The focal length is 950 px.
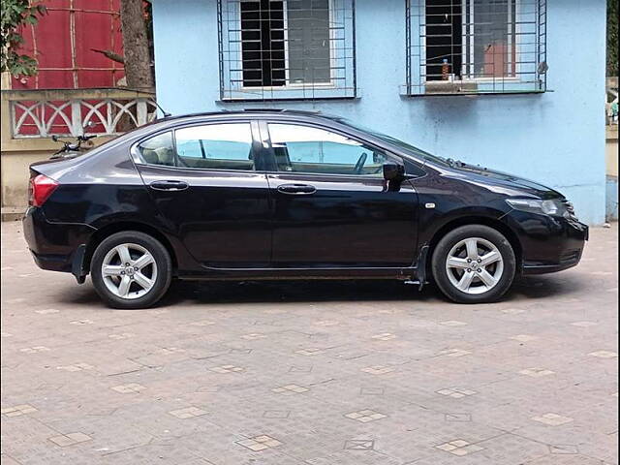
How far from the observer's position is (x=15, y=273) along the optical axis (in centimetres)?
1017

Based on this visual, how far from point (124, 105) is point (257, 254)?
23.0 ft

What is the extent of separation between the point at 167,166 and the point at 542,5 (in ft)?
20.4

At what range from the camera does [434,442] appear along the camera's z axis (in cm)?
471

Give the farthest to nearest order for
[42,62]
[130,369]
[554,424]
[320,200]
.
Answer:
[42,62], [320,200], [130,369], [554,424]

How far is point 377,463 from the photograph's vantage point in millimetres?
4461

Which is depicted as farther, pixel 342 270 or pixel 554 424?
pixel 342 270

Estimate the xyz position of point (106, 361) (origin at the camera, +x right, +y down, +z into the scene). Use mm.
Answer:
(-1369, 868, 6359)

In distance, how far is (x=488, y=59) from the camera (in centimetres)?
1224

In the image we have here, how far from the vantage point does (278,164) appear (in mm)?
7883

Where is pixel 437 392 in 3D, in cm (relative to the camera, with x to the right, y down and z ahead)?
(74, 93, 552)

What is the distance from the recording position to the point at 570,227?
26.0 feet

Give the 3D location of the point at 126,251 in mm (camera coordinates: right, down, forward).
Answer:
(-1518, 156, 7832)

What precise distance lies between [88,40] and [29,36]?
130cm

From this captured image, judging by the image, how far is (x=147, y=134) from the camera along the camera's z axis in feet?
26.3

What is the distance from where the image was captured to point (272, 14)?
40.1ft

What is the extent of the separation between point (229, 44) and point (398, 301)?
5.31 m

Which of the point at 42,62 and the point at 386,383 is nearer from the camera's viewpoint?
the point at 386,383

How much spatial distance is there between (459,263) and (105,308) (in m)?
3.03

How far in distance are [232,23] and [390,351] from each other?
22.4 feet

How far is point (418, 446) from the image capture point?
466cm

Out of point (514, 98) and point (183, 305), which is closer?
point (183, 305)

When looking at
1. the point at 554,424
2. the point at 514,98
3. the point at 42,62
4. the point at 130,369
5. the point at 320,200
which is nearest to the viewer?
the point at 554,424
